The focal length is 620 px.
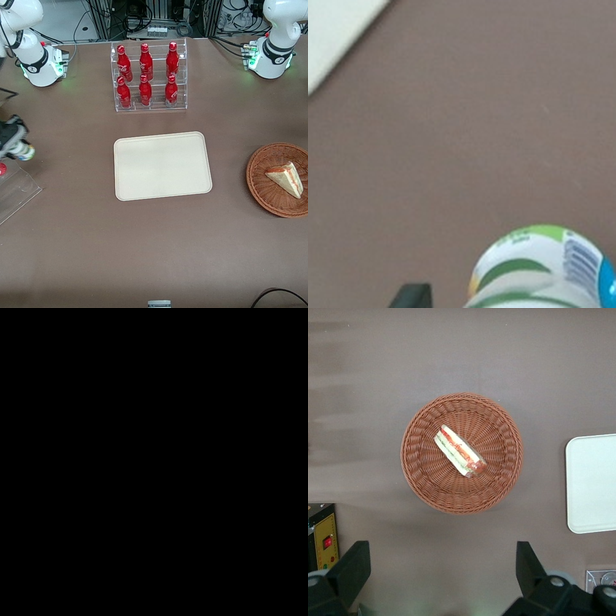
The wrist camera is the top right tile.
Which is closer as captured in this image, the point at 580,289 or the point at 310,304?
the point at 580,289

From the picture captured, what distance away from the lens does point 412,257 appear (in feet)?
1.86

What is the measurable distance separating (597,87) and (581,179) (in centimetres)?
8.0

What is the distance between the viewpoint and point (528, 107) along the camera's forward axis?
1.683ft

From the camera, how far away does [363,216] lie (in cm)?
57.0

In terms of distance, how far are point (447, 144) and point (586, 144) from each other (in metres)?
0.12

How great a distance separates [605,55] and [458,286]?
0.24 metres

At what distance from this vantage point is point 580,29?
0.49 m

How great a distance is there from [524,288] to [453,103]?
374mm

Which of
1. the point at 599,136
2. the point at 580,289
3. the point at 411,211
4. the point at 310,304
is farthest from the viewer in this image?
the point at 310,304

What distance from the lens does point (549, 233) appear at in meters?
0.21

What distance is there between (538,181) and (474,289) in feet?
1.11

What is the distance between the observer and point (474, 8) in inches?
19.97

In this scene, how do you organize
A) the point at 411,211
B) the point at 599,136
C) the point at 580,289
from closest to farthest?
the point at 580,289 < the point at 599,136 < the point at 411,211

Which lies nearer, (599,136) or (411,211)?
(599,136)

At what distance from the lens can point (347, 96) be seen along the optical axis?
1.805 ft

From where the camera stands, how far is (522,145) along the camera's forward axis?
1.709 ft

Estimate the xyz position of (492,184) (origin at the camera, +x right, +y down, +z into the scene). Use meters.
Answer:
(0.027, 0.025, 0.534)

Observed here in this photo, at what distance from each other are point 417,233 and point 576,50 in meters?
0.21

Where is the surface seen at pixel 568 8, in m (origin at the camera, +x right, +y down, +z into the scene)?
(0.087, -0.118, 0.488)

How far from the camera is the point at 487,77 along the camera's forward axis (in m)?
0.52

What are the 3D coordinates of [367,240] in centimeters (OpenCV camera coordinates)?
(-8.0, 7.5, 57.3)
